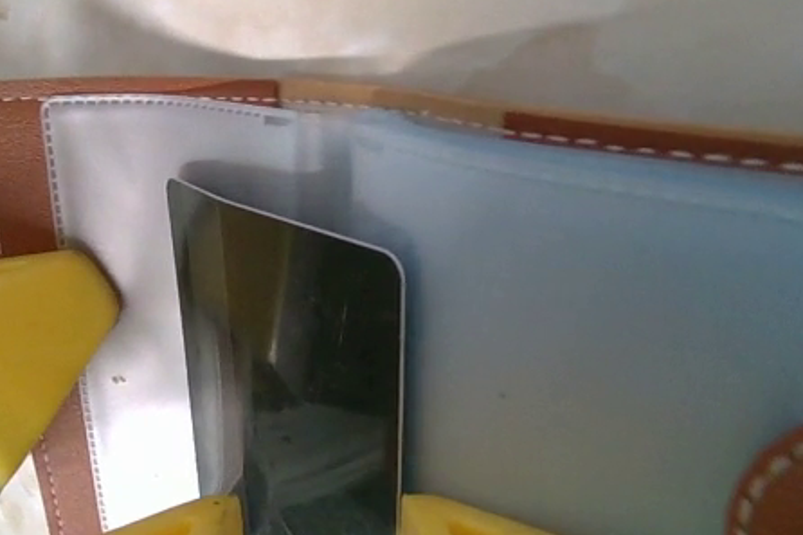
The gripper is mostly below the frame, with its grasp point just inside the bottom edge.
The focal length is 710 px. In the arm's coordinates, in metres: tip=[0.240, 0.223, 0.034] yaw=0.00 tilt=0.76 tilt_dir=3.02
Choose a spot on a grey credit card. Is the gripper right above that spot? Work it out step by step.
Grey credit card: at (290, 307)
Going straight down, the gripper lands at: (380, 484)
Error right in the image ≈ -0.018 m
Error up in the image ≈ 0.022 m
Image right, in the arm's axes = (cos(yaw), sin(yaw)) = (cos(0.00), sin(0.00)) = (1.000, 0.000)
Image up, in the arm's axes = (-sin(yaw), cos(yaw)) = (0.000, 1.000)
Move = error right × image right + error up × image up = -0.018 × (1.000, 0.000) + 0.022 × (0.000, 1.000) = (-0.018, 0.022) m
New position = tip + move = (0.240, 0.223) + (-0.018, 0.022) = (0.222, 0.245) m
Distance to move = √((-0.018)² + 0.022²) = 0.028 m
Lined up (within 0.02 m)? 0.028 ≥ 0.02, so no
